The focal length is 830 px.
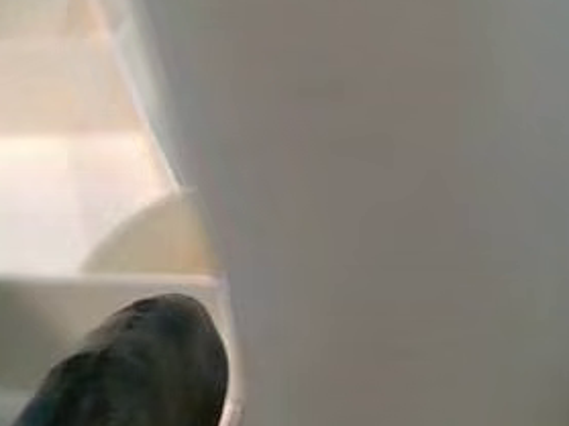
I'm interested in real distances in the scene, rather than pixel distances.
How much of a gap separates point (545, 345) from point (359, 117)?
0.029 m

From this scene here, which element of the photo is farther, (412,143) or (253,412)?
(253,412)

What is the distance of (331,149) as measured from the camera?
65mm

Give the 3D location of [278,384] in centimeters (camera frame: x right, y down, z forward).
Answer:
(-0.1, 1.7, 8.2)

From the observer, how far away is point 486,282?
2.74 inches

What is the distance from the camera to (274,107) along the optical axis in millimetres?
64

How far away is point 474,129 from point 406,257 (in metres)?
0.012

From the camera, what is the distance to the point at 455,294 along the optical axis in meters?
0.070

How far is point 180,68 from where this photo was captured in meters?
0.067

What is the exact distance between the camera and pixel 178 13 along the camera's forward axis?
0.211 ft

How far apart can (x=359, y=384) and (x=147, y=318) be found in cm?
2.3

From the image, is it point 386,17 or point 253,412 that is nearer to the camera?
point 386,17

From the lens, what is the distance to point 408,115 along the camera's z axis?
0.062 metres

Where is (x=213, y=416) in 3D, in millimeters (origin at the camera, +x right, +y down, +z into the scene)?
(-7, 21, 86)

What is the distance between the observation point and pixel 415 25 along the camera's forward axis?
2.35 inches

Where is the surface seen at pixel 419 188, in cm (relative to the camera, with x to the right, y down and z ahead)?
(1.1, -0.2, 6.5)

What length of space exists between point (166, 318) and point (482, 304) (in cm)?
3.3

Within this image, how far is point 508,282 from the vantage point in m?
0.070
